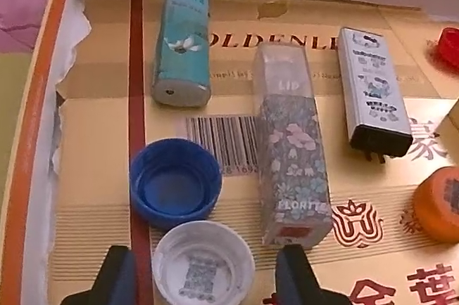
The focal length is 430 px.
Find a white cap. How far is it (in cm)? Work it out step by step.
Pixel: (203, 280)
Edges: (154, 281), (254, 261)
Size in the image = √((254 − 154)² + (281 − 261)²) = 102 px
Actual size ≈ 3.1 cm
Distance = focal length × actual size ÷ size in the image = 430 × 3.1 ÷ 102 = 13.1 cm
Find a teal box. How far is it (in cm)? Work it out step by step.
Pixel: (182, 55)
Edges: (156, 48), (209, 48)
Size in the image = 209 − 156 = 53 px
Actual size ≈ 2.3 cm
Distance = focal length × actual size ÷ size in the image = 430 × 2.3 ÷ 53 = 18.7 cm
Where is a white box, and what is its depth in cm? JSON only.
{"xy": [372, 94], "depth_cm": 17.1}
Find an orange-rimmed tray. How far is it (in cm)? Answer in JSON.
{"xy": [17, 161], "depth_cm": 12.0}
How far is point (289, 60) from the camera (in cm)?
16.8
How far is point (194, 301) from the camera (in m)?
0.13
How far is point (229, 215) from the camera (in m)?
0.15
